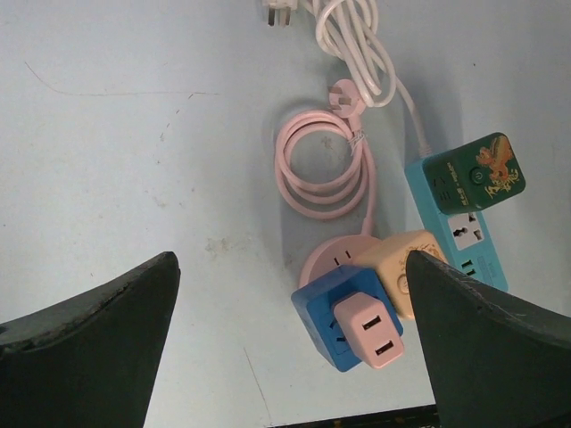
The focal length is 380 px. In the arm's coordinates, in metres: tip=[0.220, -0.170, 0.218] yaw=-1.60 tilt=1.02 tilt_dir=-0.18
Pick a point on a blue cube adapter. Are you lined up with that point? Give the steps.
Blue cube adapter: pixel (322, 308)
Spot straight below the gripper: (241, 261)
Offset right in the picture ≈ 0.050 m
Offset up in the picture ≈ -0.034 m
Picture right, in the arm's axes = (cos(yaw), sin(yaw)) = (cos(-1.60), sin(-1.60)) = (-0.029, -1.000)
Picture up, in the arm's axes = (-sin(yaw), cos(yaw)) = (1.000, -0.029)
Move = offset right × picture right + offset up × picture up = 0.050 × (-0.029, -1.000) + (-0.034) × (1.000, -0.029) = (-0.035, -0.049) m
Target = tip + move = (0.220, -0.170) + (-0.035, -0.049) = (0.185, -0.219) m
Distance to move = √((-0.035)² + (-0.049)²) = 0.060 m
Lined up (within 0.02 m)? 0.060 ≥ 0.02, so no
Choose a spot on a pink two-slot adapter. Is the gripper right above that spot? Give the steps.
Pink two-slot adapter: pixel (368, 328)
Spot straight below the gripper: (241, 261)
Offset right in the picture ≈ 0.066 m
Offset up in the picture ≈ -0.042 m
Picture right, in the arm's axes = (cos(yaw), sin(yaw)) = (cos(-1.60), sin(-1.60)) = (-0.029, -1.000)
Picture up, in the arm's axes = (-sin(yaw), cos(yaw)) = (1.000, -0.029)
Move = offset right × picture right + offset up × picture up = 0.066 × (-0.029, -1.000) + (-0.042) × (1.000, -0.029) = (-0.044, -0.065) m
Target = tip + move = (0.220, -0.170) + (-0.044, -0.065) = (0.176, -0.235) m
Distance to move = √((-0.044)² + (-0.065)²) = 0.078 m
Lined up (within 0.02 m)? 0.078 ≥ 0.02, so no
